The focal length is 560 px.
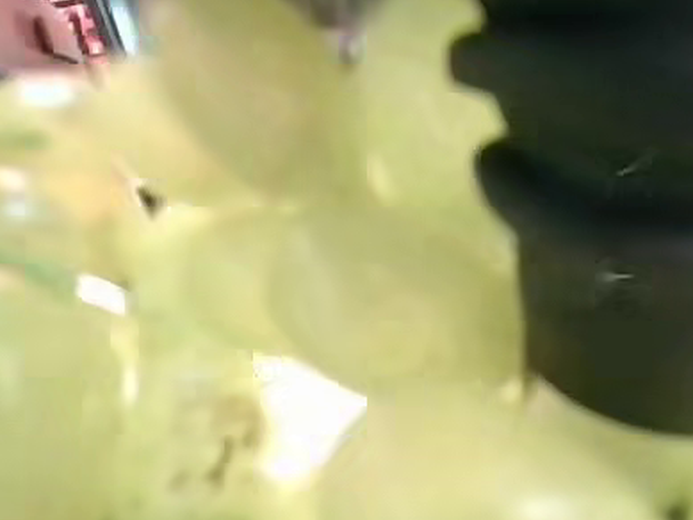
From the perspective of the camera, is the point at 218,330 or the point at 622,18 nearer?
the point at 622,18

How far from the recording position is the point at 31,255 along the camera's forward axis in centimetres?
10.2

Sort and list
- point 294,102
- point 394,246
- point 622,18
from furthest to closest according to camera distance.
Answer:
point 294,102
point 394,246
point 622,18

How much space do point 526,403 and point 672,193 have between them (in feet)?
0.09

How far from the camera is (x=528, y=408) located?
0.205ft

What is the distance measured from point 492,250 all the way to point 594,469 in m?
0.03

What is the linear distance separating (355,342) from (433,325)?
0.034 feet

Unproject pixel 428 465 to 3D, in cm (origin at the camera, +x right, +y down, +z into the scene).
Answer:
(1.1, 2.7, 7.1)

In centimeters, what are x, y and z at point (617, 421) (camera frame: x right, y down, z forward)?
(3.0, 1.8, 5.8)

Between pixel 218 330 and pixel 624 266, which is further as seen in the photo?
pixel 218 330

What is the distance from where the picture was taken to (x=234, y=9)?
0.231ft

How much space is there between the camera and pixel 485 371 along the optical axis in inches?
2.60

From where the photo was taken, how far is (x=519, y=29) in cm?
5.3

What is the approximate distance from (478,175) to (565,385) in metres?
0.03

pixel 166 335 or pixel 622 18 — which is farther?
pixel 166 335

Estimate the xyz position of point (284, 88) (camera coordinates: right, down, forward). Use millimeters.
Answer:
(-9, -26, 91)

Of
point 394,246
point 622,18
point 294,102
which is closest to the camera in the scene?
point 622,18

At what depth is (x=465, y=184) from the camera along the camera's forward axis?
67mm

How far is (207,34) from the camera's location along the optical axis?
7.1 centimetres

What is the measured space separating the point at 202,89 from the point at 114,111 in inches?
0.99

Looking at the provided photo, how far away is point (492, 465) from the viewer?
5.4 cm

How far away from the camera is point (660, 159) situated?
4.8cm

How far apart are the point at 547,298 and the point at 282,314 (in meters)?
0.03
